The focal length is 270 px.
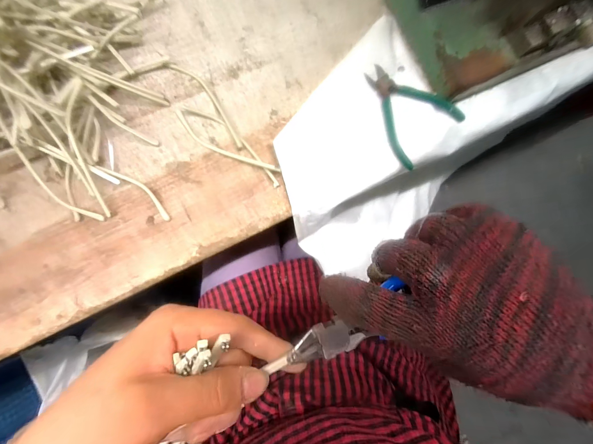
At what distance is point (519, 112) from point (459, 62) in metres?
0.132

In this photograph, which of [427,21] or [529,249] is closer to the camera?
[529,249]

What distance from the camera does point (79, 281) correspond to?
0.913ft

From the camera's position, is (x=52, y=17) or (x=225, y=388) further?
(x=52, y=17)

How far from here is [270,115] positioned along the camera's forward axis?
31.8cm

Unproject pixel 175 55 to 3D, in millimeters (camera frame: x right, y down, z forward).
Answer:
(-142, -197, 314)

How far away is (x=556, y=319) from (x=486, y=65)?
0.985 ft

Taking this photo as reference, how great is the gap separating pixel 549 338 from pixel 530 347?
11 millimetres

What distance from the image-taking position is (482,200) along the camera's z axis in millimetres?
1076

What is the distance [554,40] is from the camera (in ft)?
0.977

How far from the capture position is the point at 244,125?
0.313 m

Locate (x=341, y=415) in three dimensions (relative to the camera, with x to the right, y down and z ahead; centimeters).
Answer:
(4.3, 18.4, 25.4)

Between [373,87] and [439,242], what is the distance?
0.778 ft

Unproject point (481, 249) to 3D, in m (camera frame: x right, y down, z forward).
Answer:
(0.099, 0.015, 0.143)

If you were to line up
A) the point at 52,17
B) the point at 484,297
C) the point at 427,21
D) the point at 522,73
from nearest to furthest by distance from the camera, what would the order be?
the point at 484,297 → the point at 52,17 → the point at 427,21 → the point at 522,73

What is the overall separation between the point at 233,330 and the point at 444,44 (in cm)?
36.3

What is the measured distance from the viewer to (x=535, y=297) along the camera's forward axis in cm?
13.1

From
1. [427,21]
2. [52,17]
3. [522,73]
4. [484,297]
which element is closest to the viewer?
[484,297]

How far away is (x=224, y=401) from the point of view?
0.134m

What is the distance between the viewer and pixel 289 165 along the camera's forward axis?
30.4 centimetres

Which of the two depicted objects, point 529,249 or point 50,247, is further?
point 50,247

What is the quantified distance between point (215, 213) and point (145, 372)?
186 millimetres

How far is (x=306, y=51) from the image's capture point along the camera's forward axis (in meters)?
0.334
